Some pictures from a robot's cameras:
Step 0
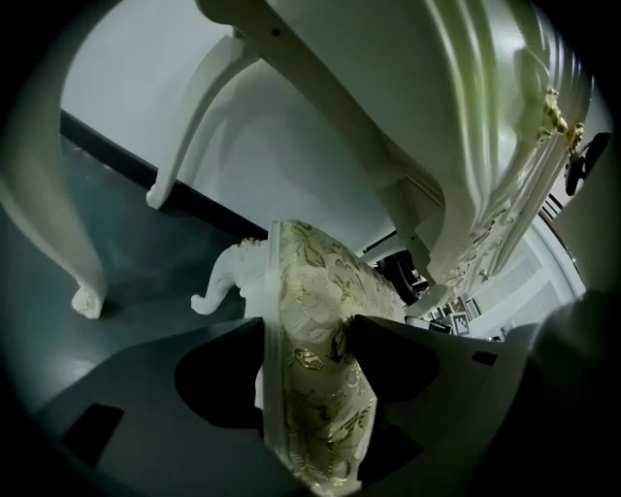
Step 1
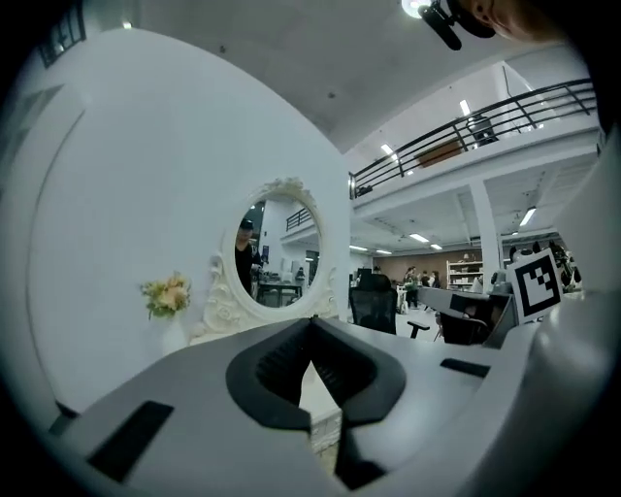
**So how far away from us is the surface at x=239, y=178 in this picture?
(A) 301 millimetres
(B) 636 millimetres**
(B)

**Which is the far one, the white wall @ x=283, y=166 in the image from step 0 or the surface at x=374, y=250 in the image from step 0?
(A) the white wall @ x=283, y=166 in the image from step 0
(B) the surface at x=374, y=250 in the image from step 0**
(B)

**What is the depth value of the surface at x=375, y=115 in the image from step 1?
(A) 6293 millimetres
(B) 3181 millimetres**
(B)

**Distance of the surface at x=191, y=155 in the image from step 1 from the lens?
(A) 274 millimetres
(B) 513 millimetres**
(B)

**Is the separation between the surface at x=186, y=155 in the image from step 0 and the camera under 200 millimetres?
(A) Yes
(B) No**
(B)

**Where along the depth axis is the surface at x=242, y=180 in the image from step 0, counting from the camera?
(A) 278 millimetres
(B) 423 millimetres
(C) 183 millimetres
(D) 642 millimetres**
(B)

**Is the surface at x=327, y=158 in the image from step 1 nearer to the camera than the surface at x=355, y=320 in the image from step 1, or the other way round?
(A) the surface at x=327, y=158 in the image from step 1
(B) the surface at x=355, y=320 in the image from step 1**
(A)

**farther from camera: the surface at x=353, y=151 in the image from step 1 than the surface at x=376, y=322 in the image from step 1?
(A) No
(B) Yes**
(B)

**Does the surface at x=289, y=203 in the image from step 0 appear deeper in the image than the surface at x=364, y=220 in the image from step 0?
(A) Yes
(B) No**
(B)

